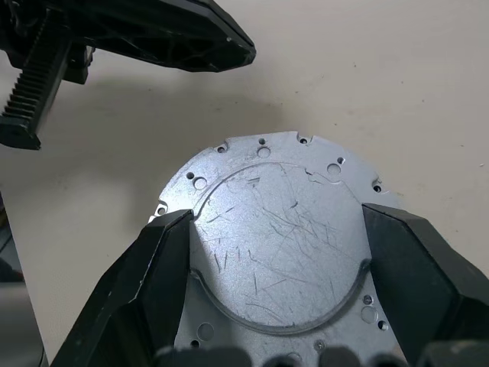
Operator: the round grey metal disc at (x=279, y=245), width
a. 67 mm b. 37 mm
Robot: a
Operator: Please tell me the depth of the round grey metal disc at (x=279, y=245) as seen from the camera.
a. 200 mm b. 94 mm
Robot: b
